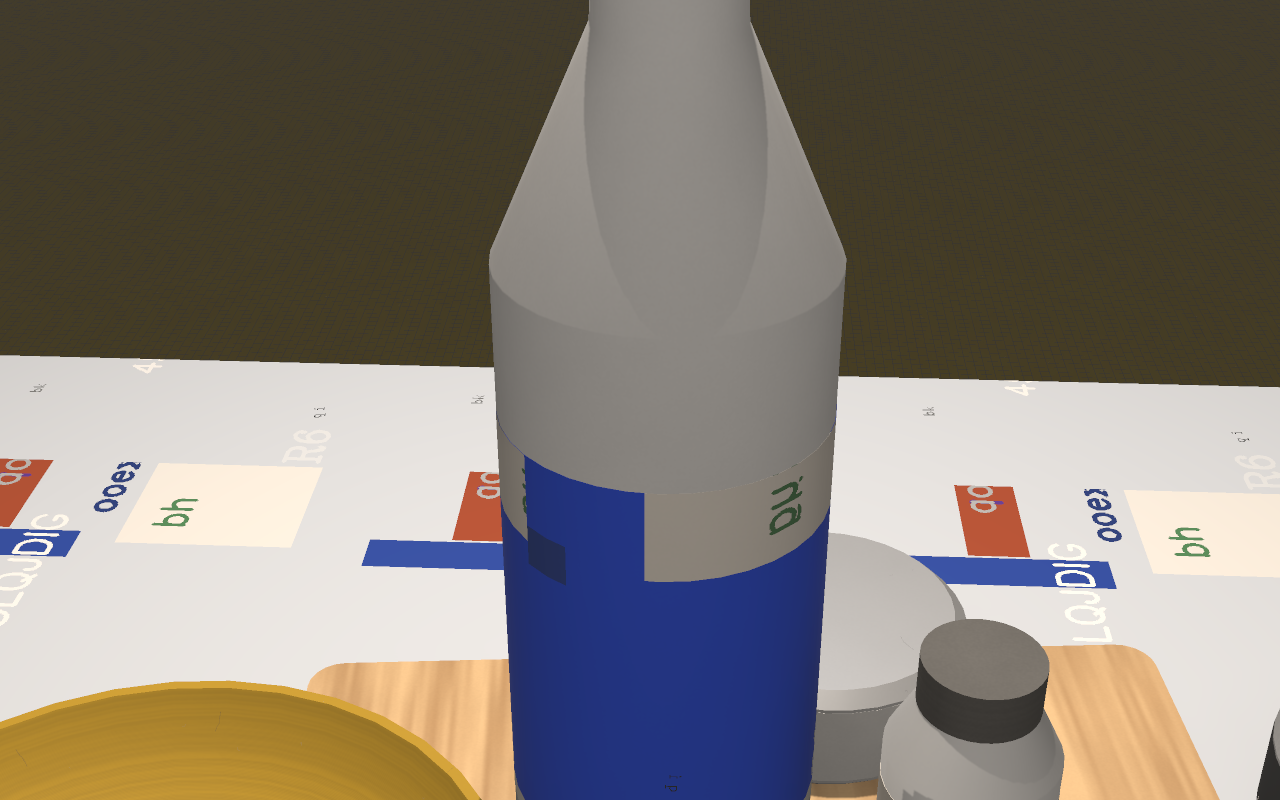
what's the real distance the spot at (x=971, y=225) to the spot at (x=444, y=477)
~230.7 cm
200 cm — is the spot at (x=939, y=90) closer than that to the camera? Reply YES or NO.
NO
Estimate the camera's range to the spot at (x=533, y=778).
~40.5 cm
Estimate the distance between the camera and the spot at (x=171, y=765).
~45.8 cm
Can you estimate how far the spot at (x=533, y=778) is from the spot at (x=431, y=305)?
~219.7 cm
